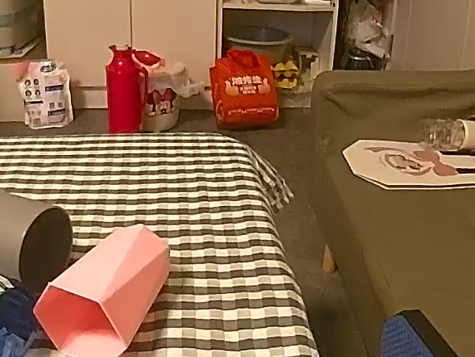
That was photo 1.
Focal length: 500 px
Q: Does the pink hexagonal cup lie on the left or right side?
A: left
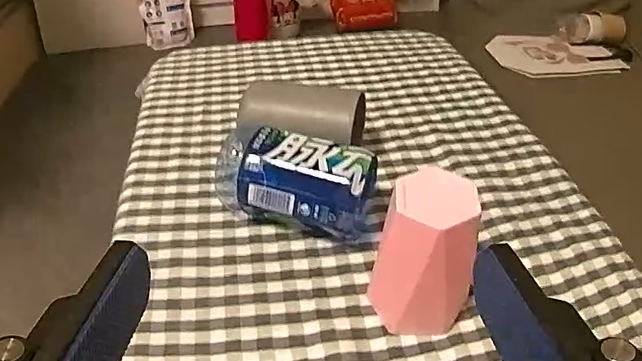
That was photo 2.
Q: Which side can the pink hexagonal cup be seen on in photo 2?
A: right
